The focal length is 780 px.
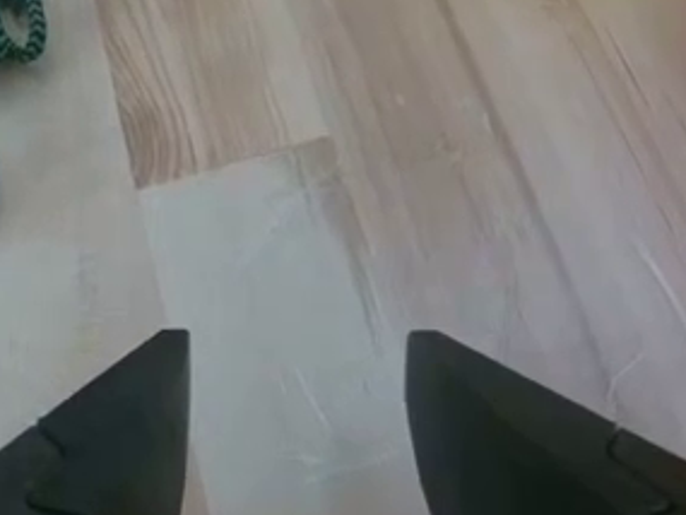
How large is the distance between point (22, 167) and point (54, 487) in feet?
0.405

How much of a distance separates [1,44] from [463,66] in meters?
0.104

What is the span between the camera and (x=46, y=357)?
155 millimetres

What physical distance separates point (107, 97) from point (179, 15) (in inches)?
1.05

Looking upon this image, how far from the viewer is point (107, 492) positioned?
0.201 ft

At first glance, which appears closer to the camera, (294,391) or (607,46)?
(294,391)

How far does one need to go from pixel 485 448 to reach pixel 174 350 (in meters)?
0.038

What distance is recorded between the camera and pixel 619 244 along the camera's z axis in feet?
0.538

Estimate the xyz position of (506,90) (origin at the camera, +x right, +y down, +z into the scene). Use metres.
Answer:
(0.034, -0.036, 0.174)

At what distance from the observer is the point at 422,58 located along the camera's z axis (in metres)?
0.176

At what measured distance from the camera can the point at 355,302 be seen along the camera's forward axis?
0.523 ft

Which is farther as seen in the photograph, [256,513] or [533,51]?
[533,51]

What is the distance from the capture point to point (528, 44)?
0.583 feet

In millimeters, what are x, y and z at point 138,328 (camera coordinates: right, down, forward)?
(-42, 15, 157)

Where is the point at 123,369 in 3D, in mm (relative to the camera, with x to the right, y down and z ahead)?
(-25, 13, 88)

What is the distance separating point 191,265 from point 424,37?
2.89 inches

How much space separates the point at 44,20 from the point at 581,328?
138 mm

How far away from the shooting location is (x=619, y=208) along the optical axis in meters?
0.166

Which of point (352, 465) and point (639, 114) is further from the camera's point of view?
point (639, 114)

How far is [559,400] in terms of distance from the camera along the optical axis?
0.285 ft

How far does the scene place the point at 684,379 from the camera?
0.512 feet
